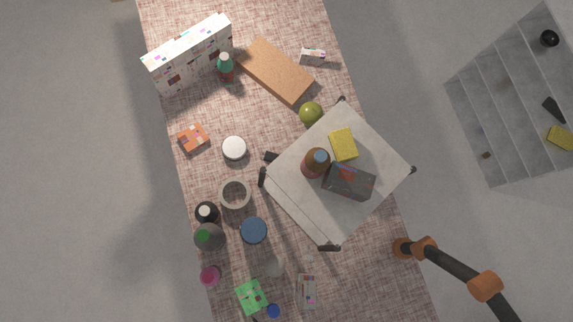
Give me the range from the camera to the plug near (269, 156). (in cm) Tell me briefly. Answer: Roughly 122cm.
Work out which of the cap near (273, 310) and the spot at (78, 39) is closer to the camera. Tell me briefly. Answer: The cap near (273, 310) is nearer the lens.
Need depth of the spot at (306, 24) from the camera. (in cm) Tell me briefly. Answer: The spot at (306, 24) sits about 137cm away.
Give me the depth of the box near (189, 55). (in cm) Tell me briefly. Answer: The depth is 110cm.
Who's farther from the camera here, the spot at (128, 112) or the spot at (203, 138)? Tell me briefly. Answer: It's the spot at (128, 112).
